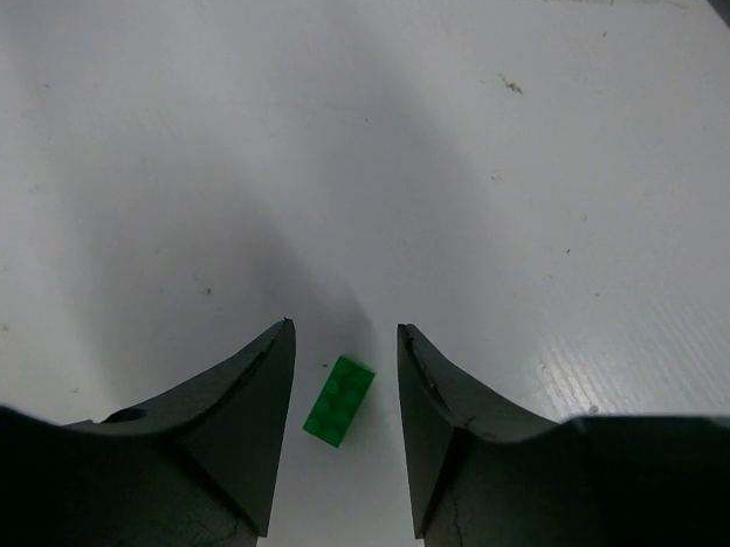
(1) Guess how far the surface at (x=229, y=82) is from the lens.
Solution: 20.0 cm
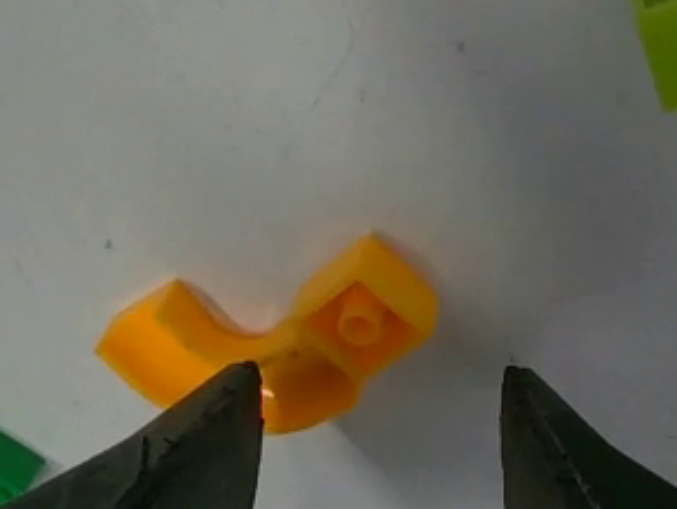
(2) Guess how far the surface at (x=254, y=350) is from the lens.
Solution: 15.4 cm
